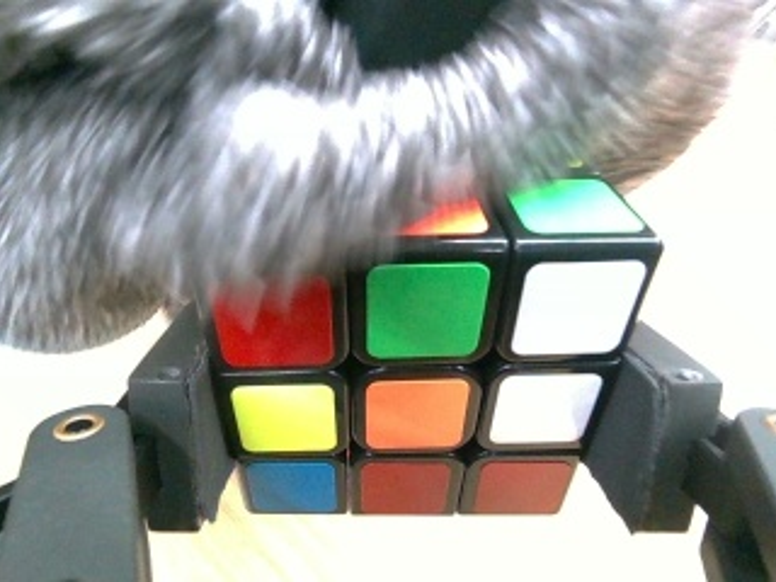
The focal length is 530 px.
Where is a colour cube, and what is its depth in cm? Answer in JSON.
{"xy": [415, 377], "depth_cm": 7.8}
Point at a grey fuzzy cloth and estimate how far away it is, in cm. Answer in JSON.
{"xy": [120, 153], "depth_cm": 7.7}
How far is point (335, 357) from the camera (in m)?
0.076
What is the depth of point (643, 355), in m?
0.076
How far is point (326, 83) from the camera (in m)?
0.074
